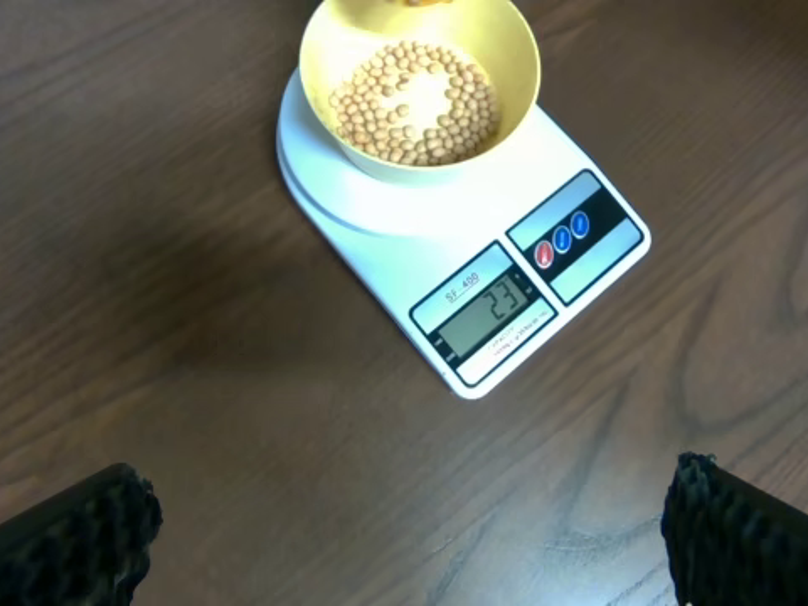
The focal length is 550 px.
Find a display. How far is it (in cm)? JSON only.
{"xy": [500, 302], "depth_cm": 30.6}
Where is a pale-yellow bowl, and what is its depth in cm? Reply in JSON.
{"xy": [478, 26], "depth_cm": 29.9}
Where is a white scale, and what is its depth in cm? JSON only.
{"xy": [485, 253], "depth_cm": 30.9}
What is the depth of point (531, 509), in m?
0.296
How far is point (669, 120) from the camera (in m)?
0.361
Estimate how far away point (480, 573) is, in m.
0.287
